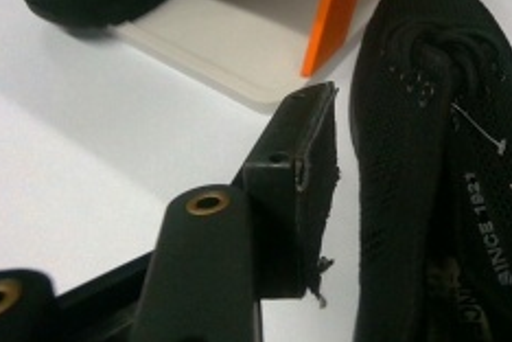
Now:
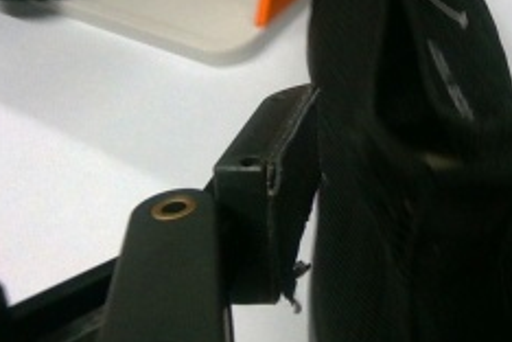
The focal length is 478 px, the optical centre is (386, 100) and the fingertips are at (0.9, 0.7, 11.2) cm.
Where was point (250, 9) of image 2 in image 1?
[297, 57]
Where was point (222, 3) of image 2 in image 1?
[268, 44]
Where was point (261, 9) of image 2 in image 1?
[307, 62]
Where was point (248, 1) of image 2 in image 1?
[295, 45]
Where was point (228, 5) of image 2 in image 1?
[275, 47]
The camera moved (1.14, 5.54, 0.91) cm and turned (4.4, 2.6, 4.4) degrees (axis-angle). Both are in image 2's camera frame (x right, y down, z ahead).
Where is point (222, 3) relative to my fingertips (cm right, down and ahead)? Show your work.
In image 1: (268, 44)
Lens distortion: small
Without the rotation = (268, 44) rotated by (-4.4, -2.6, -4.4) degrees = (243, 91)
Shift in y = 91 − 3 = 88 px
Pixels from centre = 91 − 100 = -9 px
Depth = (focal length × move down − pixels from centre × move ahead) ÷ shift = (478 × 5.54 − (-9) × 0.91) ÷ 88 = (2648.12 − (-8.19)) ÷ 88 = 2656.31 ÷ 88 = 30.2 cm
Right of the camera ≈ -10.5 cm
Down from the camera ≈ -6.2 cm
From the fingertips = (right, down, depth) − fingertips = (-10.5, -6.2, 30.2) − (0.9, 0.7, 11.2) = (-11.4, -6.9, 19.0) cm
If I closed now, would that point be between the fingertips? no
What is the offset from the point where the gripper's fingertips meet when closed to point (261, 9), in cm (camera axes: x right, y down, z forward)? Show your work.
In image 1: (307, 62)
Lens distortion: small
Without the rotation = (307, 62) rotated by (-4.4, -2.6, -4.4) degrees = (283, 106)
Shift in y = 106 − 9 = 97 px
Pixels from centre = 106 − 100 = 6 px
Depth = (focal length × move down − pixels from centre × move ahead) ÷ shift = (478 × 5.54 − 6 × 0.91) ÷ 97 = (2648.12 − 5.46) ÷ 97 = 2642.66 ÷ 97 = 27.2 cm
Right of the camera = (x − centre x) × depth ÷ focal length = (261 − 386) × 27.2 ÷ 478 = -7.1 cm
Down from the camera = (y − centre y) × depth ÷ focal length = (9 − 100) × 27.2 ÷ 478 = -5.2 cm
From the fingertips = (right, down, depth) − fingertips = (-7.1, -5.2, 27.2) − (0.9, 0.7, 11.2) = (-8.0, -5.9, 16.0) cm
If I closed now, would that point be between the fingertips? no
